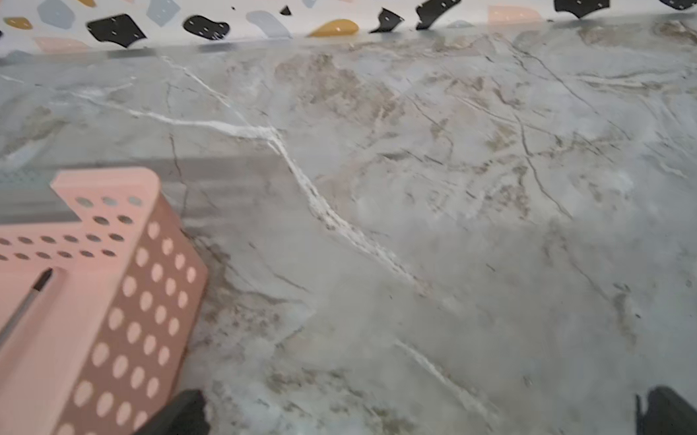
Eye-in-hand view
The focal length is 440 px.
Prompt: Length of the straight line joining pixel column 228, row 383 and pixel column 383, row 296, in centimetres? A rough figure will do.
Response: 10 cm

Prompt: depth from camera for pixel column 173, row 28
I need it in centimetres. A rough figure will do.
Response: 50 cm

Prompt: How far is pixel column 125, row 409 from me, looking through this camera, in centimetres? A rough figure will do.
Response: 24 cm

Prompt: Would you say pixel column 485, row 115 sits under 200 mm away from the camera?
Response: nope

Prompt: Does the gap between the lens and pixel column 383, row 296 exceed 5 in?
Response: yep

